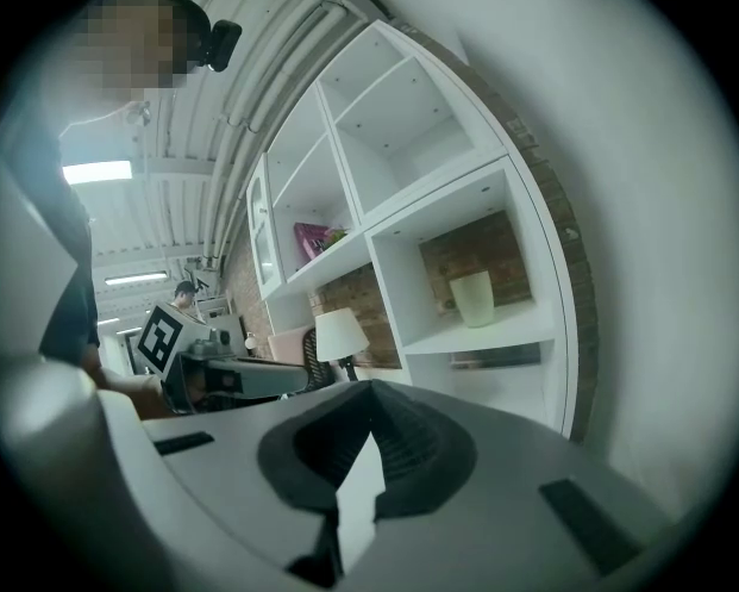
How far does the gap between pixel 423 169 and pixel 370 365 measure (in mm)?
815

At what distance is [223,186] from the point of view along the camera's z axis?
5.157 feet

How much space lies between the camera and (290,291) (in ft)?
2.53

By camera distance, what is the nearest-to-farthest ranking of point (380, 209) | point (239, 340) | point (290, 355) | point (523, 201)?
point (523, 201) → point (380, 209) → point (290, 355) → point (239, 340)

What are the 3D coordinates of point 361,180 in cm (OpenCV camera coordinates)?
(-2.0, -26.4, 36.8)

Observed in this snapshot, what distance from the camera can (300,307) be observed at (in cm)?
92.9

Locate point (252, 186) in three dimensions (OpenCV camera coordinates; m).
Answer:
(-0.603, -0.561, 0.746)

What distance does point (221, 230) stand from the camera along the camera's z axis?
1.87m

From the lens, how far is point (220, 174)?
4.497 ft

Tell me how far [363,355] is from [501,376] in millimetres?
608

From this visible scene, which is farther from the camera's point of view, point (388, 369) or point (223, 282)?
point (223, 282)

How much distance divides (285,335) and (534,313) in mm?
879

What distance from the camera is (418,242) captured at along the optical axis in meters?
0.48

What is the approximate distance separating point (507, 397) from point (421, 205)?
1.744ft

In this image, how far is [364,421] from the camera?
3.85 inches

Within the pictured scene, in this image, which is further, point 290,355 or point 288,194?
point 290,355

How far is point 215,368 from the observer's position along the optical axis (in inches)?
5.16

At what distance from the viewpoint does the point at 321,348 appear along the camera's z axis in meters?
0.66

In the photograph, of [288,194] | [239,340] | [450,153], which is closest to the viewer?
[450,153]

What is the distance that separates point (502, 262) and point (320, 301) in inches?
35.18

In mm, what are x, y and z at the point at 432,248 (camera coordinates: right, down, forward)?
(212, -160, 573)

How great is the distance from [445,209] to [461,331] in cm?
23.3

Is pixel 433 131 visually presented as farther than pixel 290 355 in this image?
No
